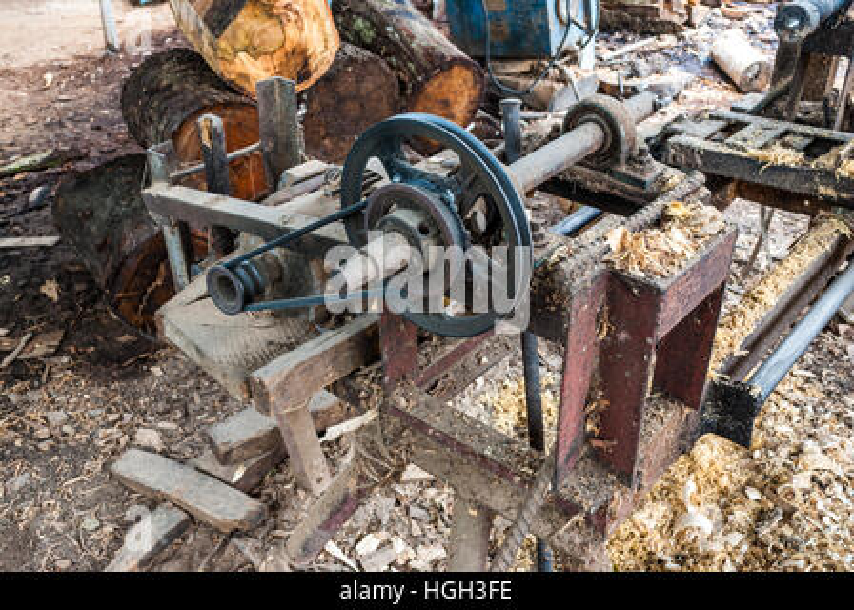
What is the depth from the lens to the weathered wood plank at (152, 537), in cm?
314.5
